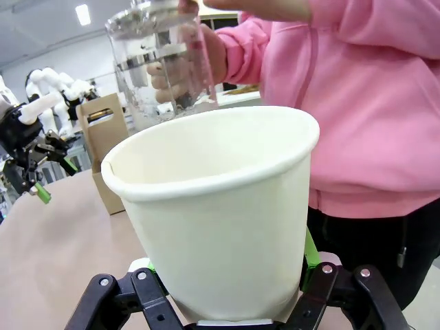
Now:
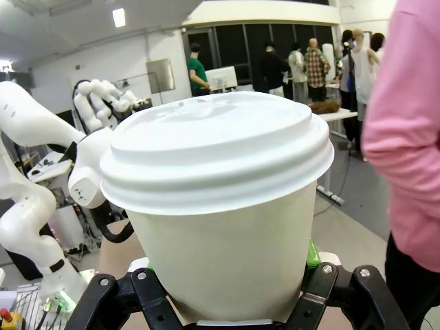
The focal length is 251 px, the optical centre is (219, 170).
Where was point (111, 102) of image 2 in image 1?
[63, 91]
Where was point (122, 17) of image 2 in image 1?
[86, 14]
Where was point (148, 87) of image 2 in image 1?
[115, 85]
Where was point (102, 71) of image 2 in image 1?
[69, 71]
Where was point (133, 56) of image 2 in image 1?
[101, 55]
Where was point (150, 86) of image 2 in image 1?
[118, 84]
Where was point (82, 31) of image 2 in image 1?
[48, 30]
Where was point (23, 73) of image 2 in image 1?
out of view
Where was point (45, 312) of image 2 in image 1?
out of view
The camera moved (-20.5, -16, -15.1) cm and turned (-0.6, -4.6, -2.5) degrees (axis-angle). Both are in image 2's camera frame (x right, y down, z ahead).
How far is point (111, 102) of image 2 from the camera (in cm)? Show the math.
In image 1: (63, 91)
Lens distortion: too large to triangulate
Depth by eye ≈ 208.1 cm
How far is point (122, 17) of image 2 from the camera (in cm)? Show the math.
In image 1: (86, 14)
Lens distortion: too large to triangulate
Depth by eye ≈ 362.6 cm
